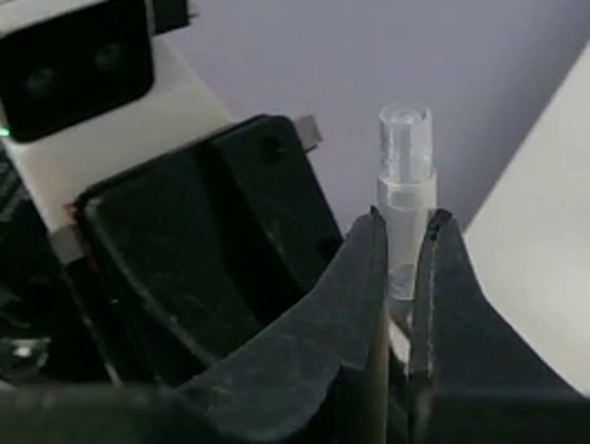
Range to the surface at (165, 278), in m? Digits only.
0.221
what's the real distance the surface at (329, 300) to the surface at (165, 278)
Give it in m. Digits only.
0.120
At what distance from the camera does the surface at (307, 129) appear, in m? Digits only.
0.261
